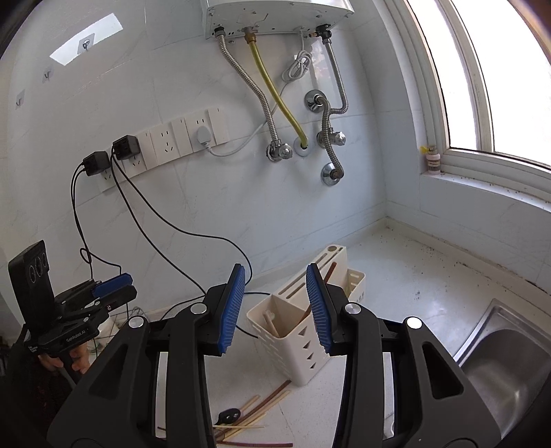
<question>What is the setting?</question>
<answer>A kitchen counter by a window</answer>
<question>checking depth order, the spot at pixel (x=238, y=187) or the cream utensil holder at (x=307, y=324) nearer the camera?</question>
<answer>Comparing the spot at pixel (x=238, y=187) with the cream utensil holder at (x=307, y=324), the nearer to the camera is the cream utensil holder at (x=307, y=324).</answer>
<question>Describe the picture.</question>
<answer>Two dark gripper fingers reach toward a white utensil holder on a white counter, with a steel sink to the right, loose utensils below, and power outlets, cables and water hoses on the tiled wall.</answer>
